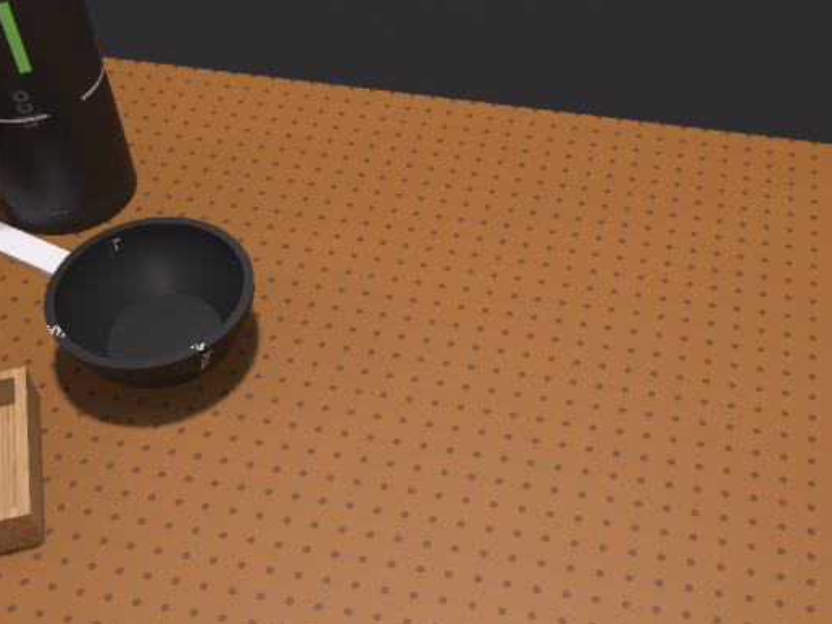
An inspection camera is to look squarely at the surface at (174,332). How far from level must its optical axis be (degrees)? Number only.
90
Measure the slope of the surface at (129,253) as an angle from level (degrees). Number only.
69
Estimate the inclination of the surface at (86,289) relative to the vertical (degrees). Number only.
24
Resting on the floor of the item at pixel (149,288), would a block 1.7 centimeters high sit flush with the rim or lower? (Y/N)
Y.
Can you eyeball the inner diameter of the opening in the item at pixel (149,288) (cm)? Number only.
8.1
